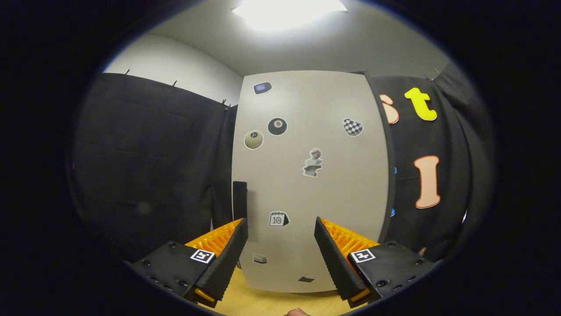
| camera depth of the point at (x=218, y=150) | 92.1 centimeters |
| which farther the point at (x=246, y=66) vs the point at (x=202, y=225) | the point at (x=246, y=66) |
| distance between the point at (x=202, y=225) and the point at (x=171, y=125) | 76.2 centimeters |
